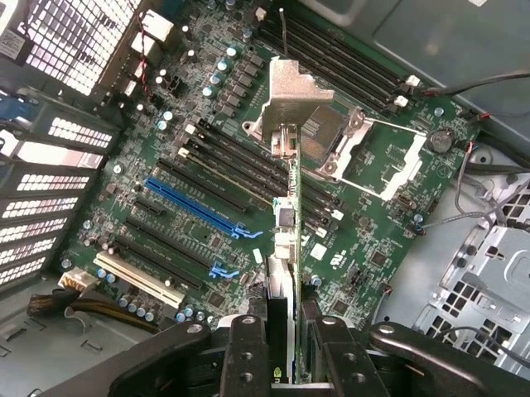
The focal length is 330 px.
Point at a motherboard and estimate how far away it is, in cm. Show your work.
Location: (177, 223)
Opposite edges: (122, 109), (403, 258)
Size in the image = sqrt((403 - 122)^2 + (258 - 109)^2) = 318 px
True size ≈ 29.5 cm
Distance from the camera = focal length * true size / size in the image = 330 * 29.5 / 318 = 30.6 cm
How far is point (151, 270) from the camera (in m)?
0.301
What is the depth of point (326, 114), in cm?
29.6
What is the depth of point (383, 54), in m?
0.293
